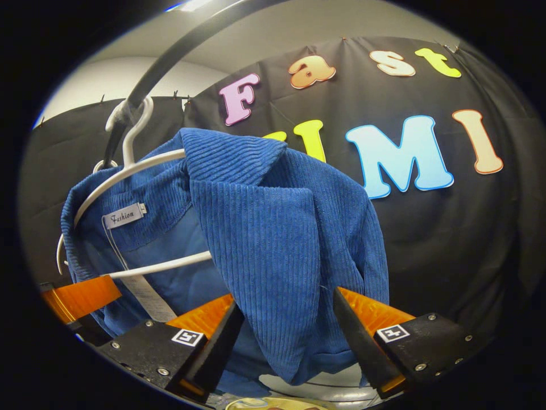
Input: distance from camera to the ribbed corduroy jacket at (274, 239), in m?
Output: 0.124 m
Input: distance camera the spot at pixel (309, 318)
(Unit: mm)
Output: 124 mm
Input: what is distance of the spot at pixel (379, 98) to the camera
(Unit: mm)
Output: 577 mm
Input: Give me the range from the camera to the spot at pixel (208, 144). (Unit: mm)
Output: 127 mm
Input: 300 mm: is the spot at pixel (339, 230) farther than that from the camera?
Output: No
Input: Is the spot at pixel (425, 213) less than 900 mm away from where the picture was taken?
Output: Yes
